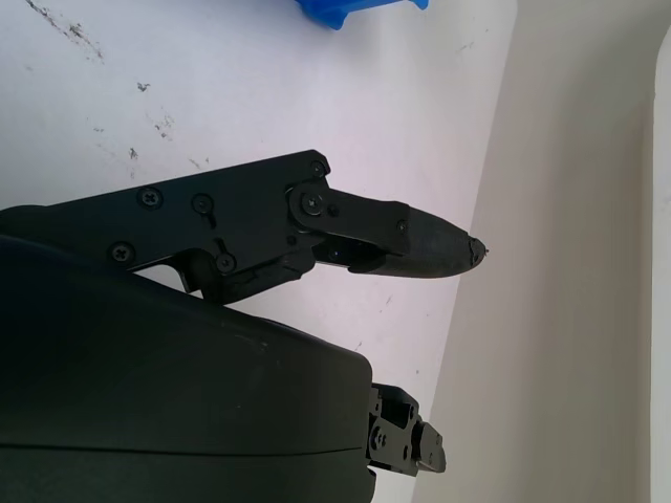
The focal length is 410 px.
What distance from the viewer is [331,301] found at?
0.347m

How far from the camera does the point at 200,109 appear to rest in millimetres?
216

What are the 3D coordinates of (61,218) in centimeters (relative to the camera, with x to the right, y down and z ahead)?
(-4.4, -0.5, 6.3)

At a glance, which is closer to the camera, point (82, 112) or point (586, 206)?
point (82, 112)

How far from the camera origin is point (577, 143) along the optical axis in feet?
1.930

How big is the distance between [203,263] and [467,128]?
55.3cm

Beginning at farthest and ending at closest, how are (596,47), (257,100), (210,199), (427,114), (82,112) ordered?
(596,47) > (427,114) > (257,100) > (82,112) > (210,199)

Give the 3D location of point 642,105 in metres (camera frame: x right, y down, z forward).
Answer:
(0.413, -0.204, 0.566)

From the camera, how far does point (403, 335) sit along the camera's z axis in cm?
45.8

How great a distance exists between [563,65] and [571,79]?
3.4cm

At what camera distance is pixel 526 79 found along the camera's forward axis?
673 mm

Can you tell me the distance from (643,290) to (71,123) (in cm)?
56.0

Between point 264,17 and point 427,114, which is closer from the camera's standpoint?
point 264,17

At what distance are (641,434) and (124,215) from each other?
0.530 meters

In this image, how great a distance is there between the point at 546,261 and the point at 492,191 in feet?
0.451

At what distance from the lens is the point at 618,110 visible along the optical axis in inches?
22.75

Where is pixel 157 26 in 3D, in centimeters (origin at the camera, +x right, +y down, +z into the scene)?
(-8.9, -10.8, 19.5)

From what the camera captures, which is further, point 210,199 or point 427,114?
point 427,114

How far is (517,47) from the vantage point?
70.7 centimetres

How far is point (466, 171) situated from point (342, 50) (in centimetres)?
30.8

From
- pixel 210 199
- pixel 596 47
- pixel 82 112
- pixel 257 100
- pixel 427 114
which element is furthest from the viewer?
pixel 596 47

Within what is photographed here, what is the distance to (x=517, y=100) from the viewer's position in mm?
664

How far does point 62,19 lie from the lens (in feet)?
0.536
